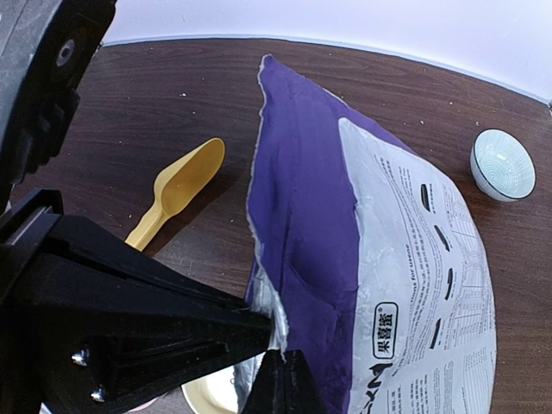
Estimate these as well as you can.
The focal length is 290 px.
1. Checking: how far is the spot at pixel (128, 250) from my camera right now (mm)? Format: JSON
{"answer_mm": 88}
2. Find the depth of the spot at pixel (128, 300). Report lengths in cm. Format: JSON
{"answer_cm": 7.0}
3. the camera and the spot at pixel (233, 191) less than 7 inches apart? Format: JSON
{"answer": false}
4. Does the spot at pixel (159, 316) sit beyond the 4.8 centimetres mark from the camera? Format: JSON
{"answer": true}
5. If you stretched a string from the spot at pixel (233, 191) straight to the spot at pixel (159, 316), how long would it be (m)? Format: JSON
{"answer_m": 0.332}
